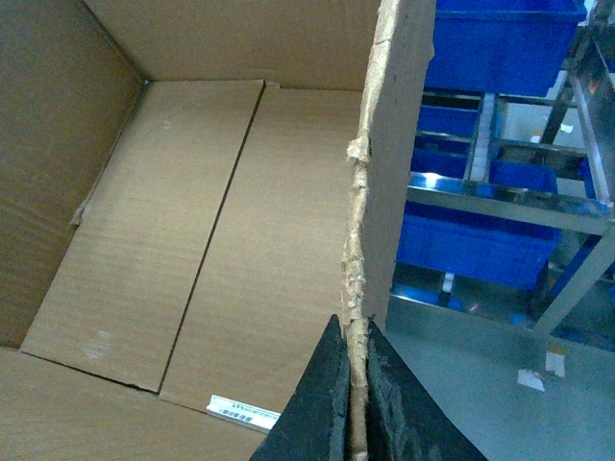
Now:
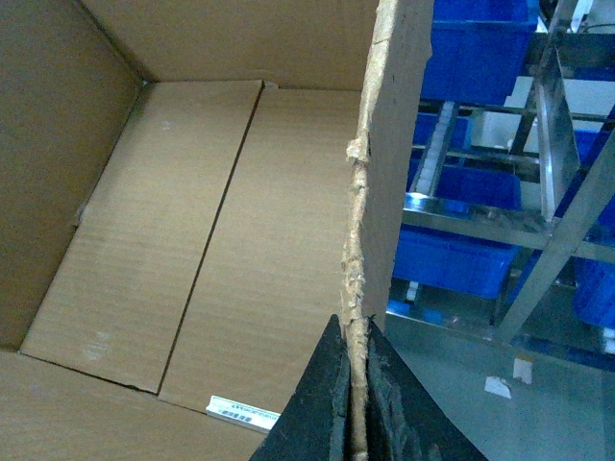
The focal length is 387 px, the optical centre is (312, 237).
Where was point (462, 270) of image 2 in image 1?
[500, 261]
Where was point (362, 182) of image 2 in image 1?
moved
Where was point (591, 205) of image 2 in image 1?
out of view
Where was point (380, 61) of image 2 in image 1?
moved
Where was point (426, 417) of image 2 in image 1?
on the gripper
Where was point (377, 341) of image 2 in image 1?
on the gripper
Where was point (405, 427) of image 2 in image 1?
on the gripper
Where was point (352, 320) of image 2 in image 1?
on the gripper
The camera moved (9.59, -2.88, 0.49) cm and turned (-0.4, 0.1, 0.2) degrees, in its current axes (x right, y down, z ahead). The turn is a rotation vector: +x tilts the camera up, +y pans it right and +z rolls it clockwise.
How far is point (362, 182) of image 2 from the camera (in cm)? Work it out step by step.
In image 1: it moved, so can't triangulate
Depth by eye ≈ 9.3 cm
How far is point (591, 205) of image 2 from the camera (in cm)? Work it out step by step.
In image 1: out of view, so can't triangulate
Depth by eye ≈ 50.4 cm
